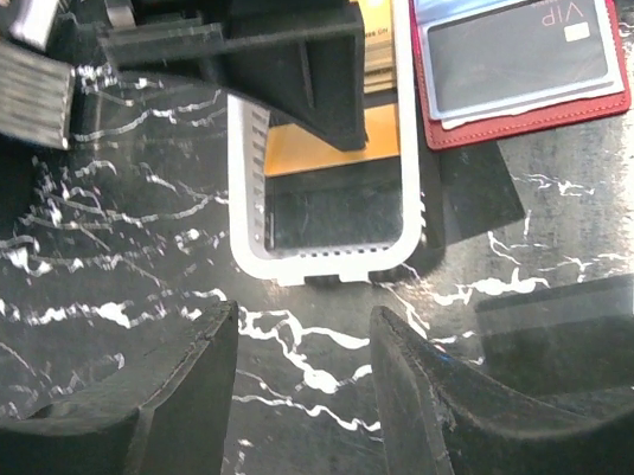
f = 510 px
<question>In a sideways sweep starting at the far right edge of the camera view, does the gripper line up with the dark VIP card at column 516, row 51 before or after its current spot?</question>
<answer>before</answer>
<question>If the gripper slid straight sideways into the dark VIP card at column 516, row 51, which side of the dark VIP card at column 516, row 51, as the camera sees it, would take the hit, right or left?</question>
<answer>left</answer>
